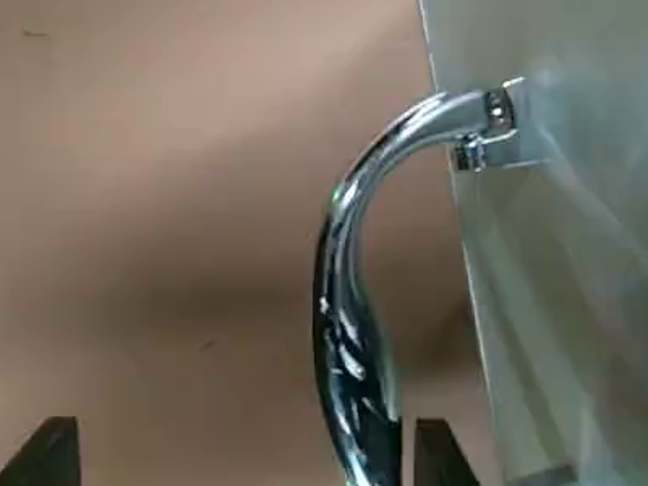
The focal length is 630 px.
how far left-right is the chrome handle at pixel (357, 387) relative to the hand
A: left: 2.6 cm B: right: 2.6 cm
B
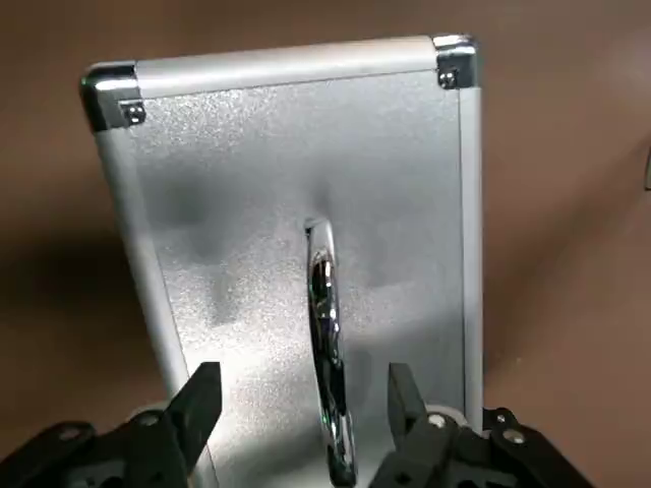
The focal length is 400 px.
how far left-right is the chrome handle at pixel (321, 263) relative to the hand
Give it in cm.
Right: 0.6 cm
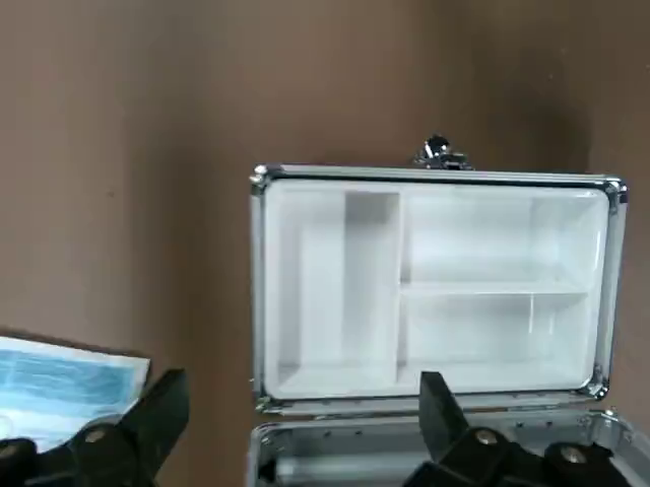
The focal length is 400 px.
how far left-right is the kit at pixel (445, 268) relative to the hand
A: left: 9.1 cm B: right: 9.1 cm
B
